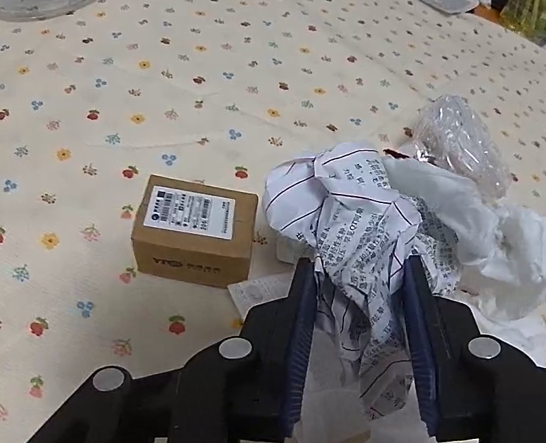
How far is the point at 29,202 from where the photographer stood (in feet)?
0.570

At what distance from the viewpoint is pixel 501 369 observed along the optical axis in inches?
2.63

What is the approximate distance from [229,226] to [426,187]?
7.4 centimetres

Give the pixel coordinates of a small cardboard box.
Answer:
[194,232]

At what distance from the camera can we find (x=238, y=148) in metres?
0.225

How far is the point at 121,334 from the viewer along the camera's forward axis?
153 millimetres

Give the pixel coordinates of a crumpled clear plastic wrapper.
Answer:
[460, 139]

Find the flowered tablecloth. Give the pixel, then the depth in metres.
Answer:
(47, 108), 0.209 metres

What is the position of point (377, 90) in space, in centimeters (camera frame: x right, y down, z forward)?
(7.5, -9.5, 29.1)

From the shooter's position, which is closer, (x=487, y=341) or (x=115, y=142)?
(x=487, y=341)

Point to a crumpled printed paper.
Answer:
[356,219]

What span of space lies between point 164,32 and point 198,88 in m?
0.068

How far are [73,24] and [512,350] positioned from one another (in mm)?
316

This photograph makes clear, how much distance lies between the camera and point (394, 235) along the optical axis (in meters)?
0.119

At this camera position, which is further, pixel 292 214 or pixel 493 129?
pixel 493 129

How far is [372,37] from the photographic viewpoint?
0.349 m

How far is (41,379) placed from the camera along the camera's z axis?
0.133m

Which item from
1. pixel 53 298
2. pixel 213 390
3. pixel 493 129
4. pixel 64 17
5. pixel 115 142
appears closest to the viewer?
pixel 213 390

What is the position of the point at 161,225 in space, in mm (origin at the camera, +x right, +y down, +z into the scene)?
(-42, 2, 154)

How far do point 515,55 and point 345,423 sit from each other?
19.06 inches

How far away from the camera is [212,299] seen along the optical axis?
17.1cm
